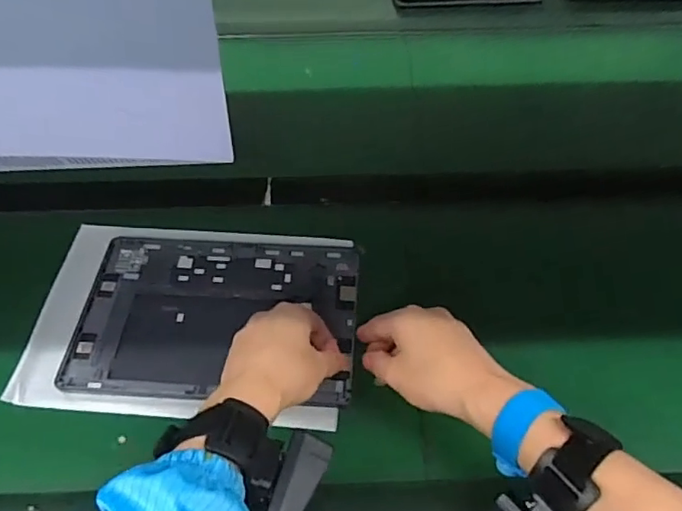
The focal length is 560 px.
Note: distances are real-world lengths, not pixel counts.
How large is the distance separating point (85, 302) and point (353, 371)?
26.3cm

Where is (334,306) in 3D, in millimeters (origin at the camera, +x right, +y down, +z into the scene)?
(-7, 48, 523)

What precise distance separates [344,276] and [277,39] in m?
0.428

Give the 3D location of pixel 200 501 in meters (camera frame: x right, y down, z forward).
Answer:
(-0.071, 0.123, 0.279)

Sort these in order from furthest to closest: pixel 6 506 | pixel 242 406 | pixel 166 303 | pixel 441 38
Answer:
pixel 441 38, pixel 166 303, pixel 6 506, pixel 242 406

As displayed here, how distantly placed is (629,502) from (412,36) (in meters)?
0.688

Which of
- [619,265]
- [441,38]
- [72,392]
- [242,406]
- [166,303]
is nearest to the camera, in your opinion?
[242,406]

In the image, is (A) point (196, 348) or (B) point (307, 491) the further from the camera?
(A) point (196, 348)

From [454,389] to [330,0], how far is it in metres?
0.697

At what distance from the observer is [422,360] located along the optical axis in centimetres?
39.5

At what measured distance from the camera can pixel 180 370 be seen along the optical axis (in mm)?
494

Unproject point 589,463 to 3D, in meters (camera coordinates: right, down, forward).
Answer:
(0.139, 0.117, 0.313)

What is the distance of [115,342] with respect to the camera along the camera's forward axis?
509 millimetres

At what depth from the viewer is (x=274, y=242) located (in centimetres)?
57.8

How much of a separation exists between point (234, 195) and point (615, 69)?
2.053 feet

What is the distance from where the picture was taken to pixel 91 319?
520mm

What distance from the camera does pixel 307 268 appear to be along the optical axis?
555 mm

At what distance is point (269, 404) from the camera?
1.145ft

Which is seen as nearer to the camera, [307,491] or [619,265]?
[307,491]

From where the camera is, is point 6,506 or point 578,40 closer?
point 6,506

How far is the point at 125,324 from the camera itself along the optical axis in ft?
1.702

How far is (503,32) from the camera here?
0.847 meters

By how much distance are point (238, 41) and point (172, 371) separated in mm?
495
